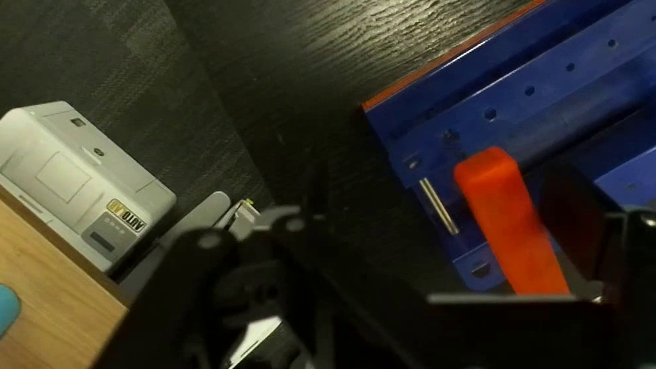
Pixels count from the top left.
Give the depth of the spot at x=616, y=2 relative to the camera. 25 centimeters.
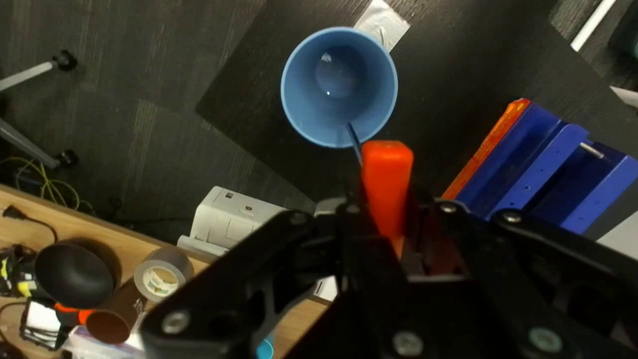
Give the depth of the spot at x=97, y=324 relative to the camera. 77 centimeters.
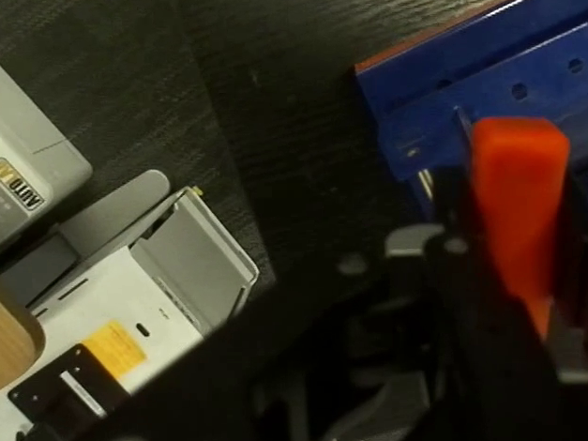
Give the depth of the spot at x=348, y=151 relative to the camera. 33 centimeters.
